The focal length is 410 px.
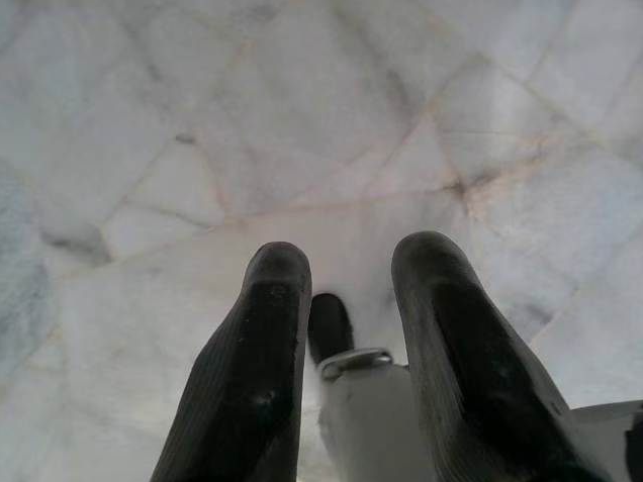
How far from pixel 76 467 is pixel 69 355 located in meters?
0.175

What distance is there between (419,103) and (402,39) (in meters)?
0.117

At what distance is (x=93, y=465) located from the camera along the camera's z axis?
64.7cm

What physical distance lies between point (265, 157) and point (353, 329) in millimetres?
317

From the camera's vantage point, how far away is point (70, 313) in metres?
0.661

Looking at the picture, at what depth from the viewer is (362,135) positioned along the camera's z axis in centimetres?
68.5

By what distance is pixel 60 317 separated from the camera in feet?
2.167

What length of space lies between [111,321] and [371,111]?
0.548 m

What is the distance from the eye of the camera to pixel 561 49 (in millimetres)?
720

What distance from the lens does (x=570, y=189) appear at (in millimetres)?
695

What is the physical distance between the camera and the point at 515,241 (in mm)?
683

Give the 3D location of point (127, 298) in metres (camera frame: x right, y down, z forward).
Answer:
(-0.313, 0.093, 0.663)

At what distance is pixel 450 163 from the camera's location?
0.687 m

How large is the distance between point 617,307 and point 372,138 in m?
0.500

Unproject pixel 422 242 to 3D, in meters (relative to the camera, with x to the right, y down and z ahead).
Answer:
(0.025, 0.000, 0.102)

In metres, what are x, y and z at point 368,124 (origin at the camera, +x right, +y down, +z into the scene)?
(0.079, -0.195, 0.687)

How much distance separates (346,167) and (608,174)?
0.455 meters

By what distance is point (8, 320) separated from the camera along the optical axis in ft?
2.162
